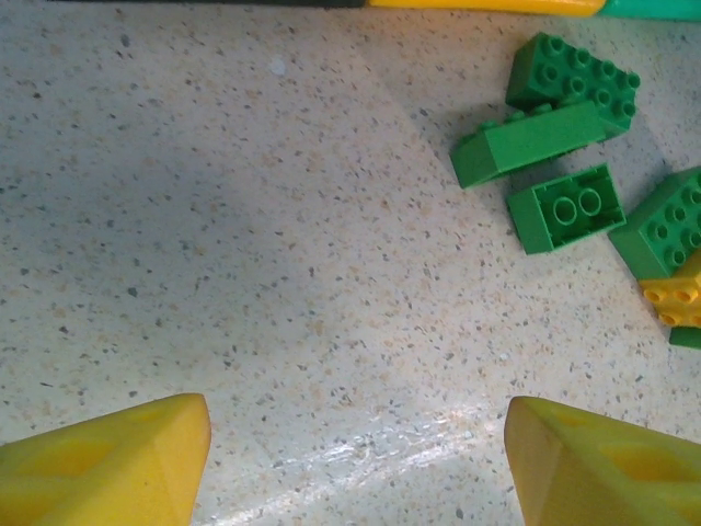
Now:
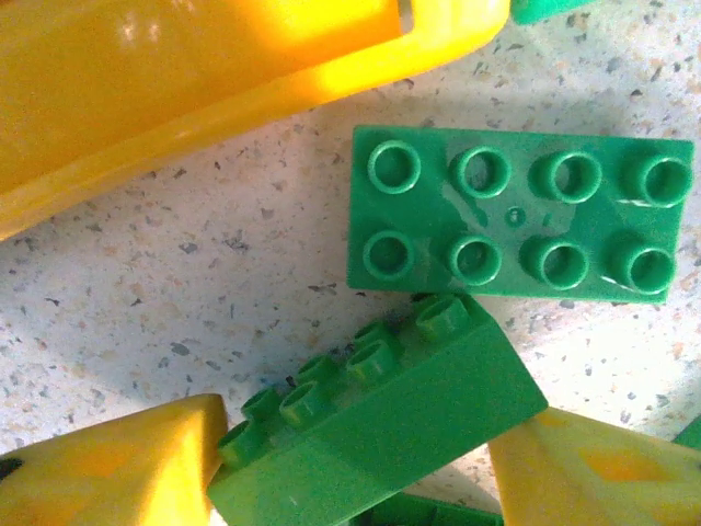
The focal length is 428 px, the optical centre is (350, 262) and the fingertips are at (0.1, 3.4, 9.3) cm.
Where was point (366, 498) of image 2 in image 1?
[551, 148]
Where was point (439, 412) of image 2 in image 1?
[575, 124]
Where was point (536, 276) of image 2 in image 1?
[594, 100]
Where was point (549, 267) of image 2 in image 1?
[599, 96]
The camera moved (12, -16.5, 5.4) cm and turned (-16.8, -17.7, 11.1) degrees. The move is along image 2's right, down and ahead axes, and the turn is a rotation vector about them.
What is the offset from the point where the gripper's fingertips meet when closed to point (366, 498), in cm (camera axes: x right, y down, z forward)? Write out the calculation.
Match in image 1: (551, 148)
Lens distortion: small
Corrected for the turn = (551, 148) rotated by (16.8, 17.7, -11.1) degrees = (751, -128)
Parallax in y = -128 - 498 = -626 px
Pixels from centre = -128 - 262 = -390 px
Depth = (focal length * move down - pixels from centre * move ahead) / parallax = (428 * (-16.5) - (-390) * 5.4) / (-626) = (-7062 - (-2106)) / (-626) = -4956 / (-626) = 7.9 cm
Right of the camera = (x - centre x) * depth / focal length = (366 - 350) * 7.9 / 428 = 0.3 cm
Down from the camera = (y - centre y) * depth / focal length = (498 - 262) * 7.9 / 428 = 4.4 cm
Offset = (right, down, depth) - fingertips = (0.3, 4.4, 7.9) - (0.1, 3.4, 9.3) = (0.2, 1.0, -1.4) cm
Between the fingers? yes
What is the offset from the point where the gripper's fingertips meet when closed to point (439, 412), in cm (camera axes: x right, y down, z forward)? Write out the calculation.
Match in image 1: (575, 124)
Lens distortion: small
Corrected for the turn = (575, 124) rotated by (16.8, 17.7, -11.1) degrees = (797, -187)
Parallax in y = -187 - 412 = -599 px
Pixels from centre = -187 - 262 = -449 px
Depth = (focal length * move down - pixels from centre * move ahead) / parallax = (428 * (-16.5) - (-449) * 5.4) / (-599) = (-7062 - (-2424.6)) / (-599) = -4637.4 / (-599) = 7.7 cm
Right of the camera = (x - centre x) * depth / focal length = (439 - 350) * 7.7 / 428 = 1.6 cm
Down from the camera = (y - centre y) * depth / focal length = (412 - 262) * 7.7 / 428 = 2.7 cm
Offset = (right, down, depth) - fingertips = (1.6, 2.7, 7.7) - (0.1, 3.4, 9.3) = (1.5, -0.7, -1.6) cm
Between the fingers? maybe
